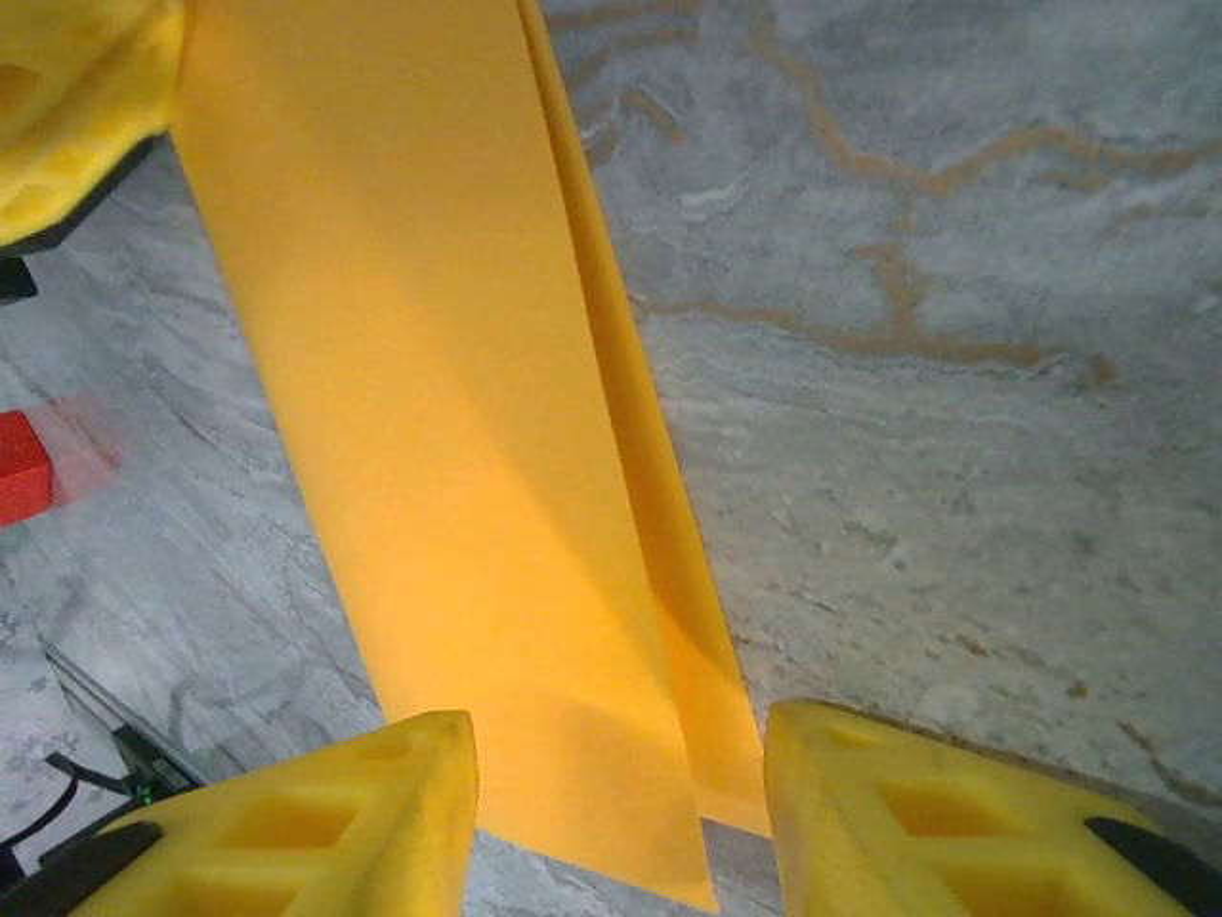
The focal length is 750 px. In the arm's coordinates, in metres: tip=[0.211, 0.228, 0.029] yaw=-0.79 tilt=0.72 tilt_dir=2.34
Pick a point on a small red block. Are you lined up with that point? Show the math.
Small red block: pixel (23, 457)
Where the gripper would land if lowered vertically: (693, 678)
Offset right in the image ≈ -0.339 m
Offset up in the image ≈ -0.057 m, ignoring height (the point only appears above the landing spot because of the viewpoint)
Image right, in the arm's axes = (cos(yaw), sin(yaw)) = (cos(-0.79), sin(-0.79)) = (0.704, -0.710)
Image up, in the arm's axes = (-sin(yaw), cos(yaw)) = (0.710, 0.704)
Move = offset right × image right + offset up × image up = -0.339 × (0.704, -0.710) + (-0.057) × (0.710, 0.704) = (-0.279, 0.201) m
New position = tip + move = (0.211, 0.228) + (-0.279, 0.201) = (-0.068, 0.429) m
Length of the move = √((-0.279)² + 0.201²) = 0.344 m
Lined up (within 0.02 m)? 0.344 ≥ 0.02, so no
